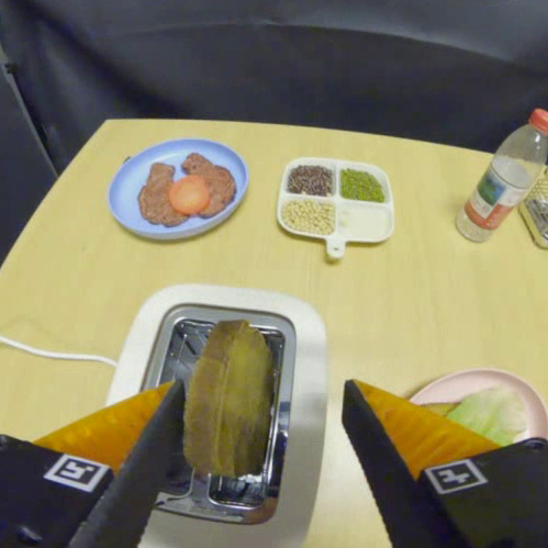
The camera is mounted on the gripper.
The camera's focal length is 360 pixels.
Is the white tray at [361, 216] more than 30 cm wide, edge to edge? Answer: no
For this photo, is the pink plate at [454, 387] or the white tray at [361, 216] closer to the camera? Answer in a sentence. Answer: The pink plate is closest.
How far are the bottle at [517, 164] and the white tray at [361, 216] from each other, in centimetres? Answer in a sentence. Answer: It's about 22.5 cm.
